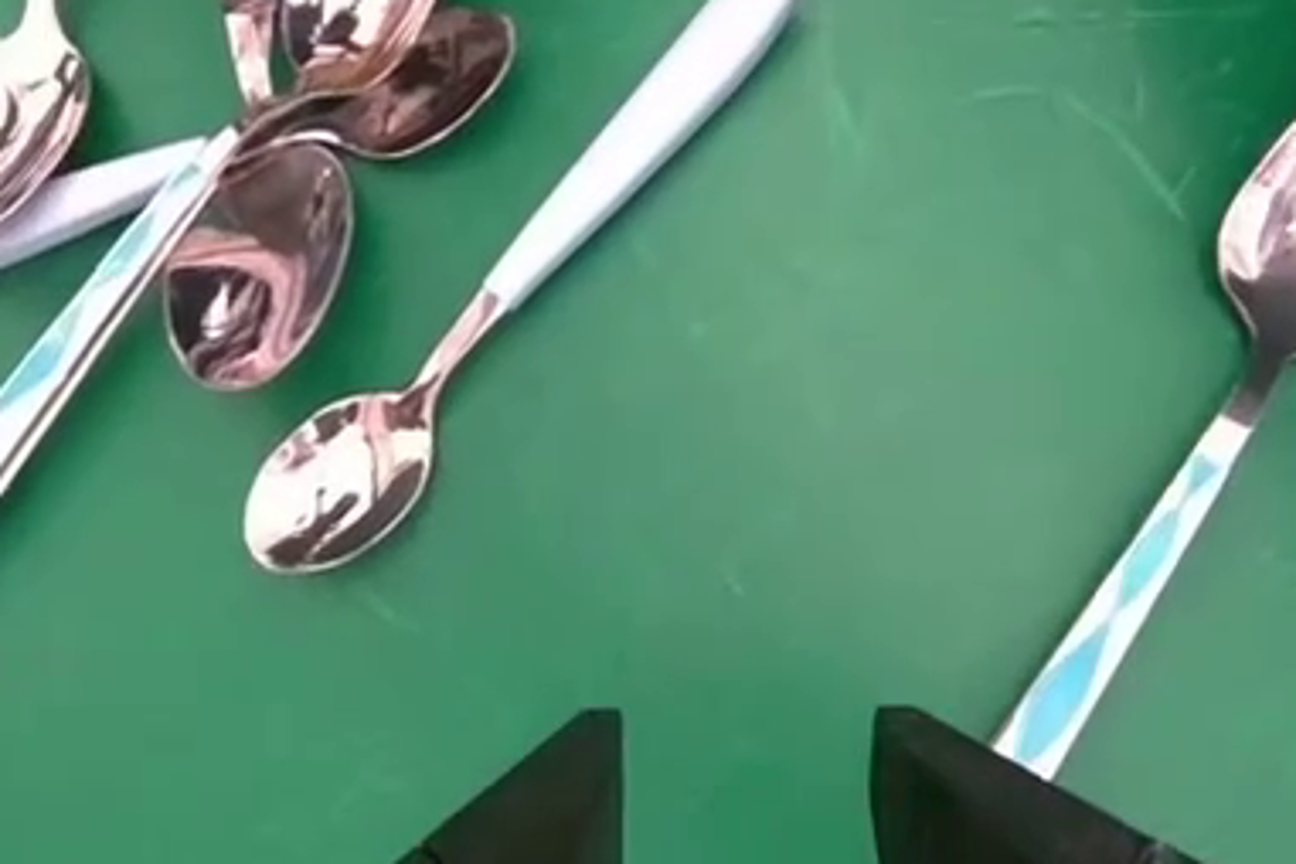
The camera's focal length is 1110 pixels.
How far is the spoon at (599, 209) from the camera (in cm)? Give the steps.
Physical span ≈ 15.0 cm
Edge pixels: (265, 563), (789, 9)
Span in the image = √((789 - 265)² + (563 - 9)²) = 763 px
Depth = focal length · physical span / span in the image = 1110 · 15.0 / 763 = 21.8 cm
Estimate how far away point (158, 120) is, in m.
0.242
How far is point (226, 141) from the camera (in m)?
0.230
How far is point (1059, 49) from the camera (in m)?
0.215
